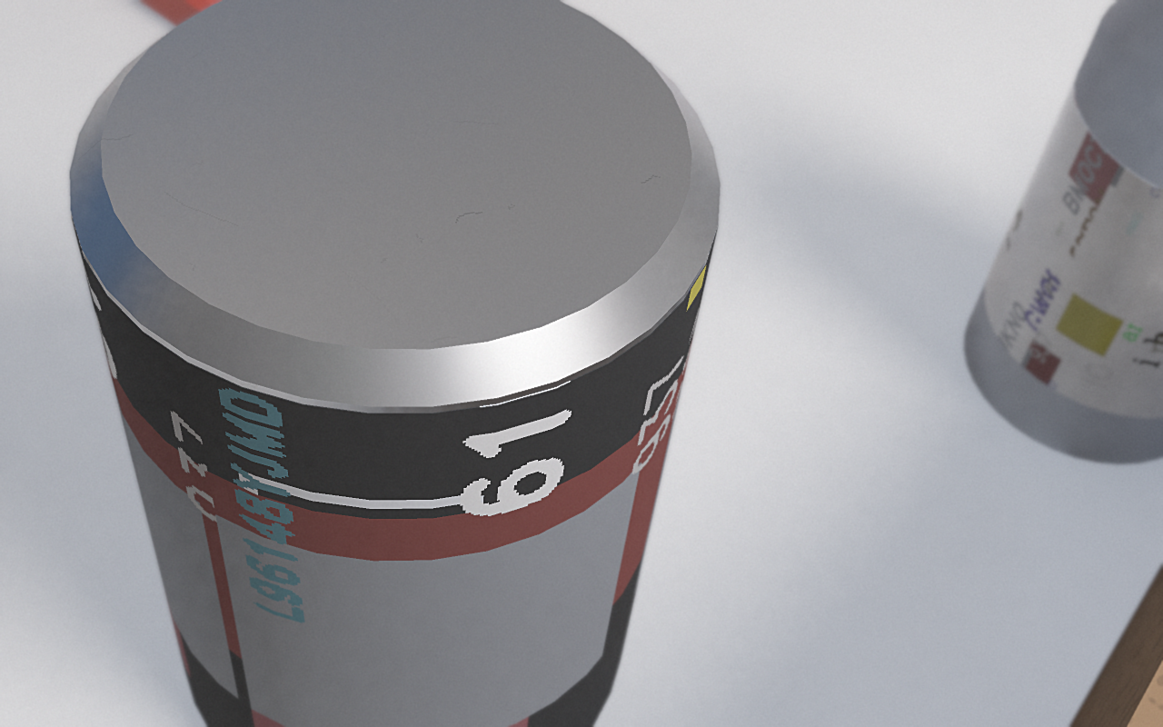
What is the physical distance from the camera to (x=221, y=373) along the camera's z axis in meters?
0.139

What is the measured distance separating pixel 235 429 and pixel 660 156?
56 millimetres

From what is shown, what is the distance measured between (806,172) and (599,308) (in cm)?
19.7

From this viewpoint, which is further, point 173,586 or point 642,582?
point 642,582

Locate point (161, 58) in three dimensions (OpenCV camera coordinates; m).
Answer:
(-0.049, -0.036, 0.163)

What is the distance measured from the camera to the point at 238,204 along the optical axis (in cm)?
14.9

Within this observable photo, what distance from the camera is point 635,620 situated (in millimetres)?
247

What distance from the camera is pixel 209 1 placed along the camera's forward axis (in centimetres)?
33.0

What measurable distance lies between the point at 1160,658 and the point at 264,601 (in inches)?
4.23

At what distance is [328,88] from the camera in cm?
16.3

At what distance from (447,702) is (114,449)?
0.106m

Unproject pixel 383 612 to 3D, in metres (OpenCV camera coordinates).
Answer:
(-0.024, 0.030, 0.167)

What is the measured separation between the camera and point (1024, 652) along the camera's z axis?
25.0 centimetres

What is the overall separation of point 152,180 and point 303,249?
19 millimetres

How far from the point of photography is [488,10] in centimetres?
17.6

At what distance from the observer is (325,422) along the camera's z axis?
14.0 cm

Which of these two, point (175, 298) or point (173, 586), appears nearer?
point (175, 298)

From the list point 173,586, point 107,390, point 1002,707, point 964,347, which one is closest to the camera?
point 173,586

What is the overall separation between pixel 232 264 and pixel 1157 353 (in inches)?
7.09

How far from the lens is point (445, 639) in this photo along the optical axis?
17.3cm

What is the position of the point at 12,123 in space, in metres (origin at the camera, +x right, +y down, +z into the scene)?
(-0.129, -0.054, 0.317)

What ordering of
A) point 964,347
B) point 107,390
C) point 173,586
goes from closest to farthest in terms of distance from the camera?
point 173,586 → point 107,390 → point 964,347
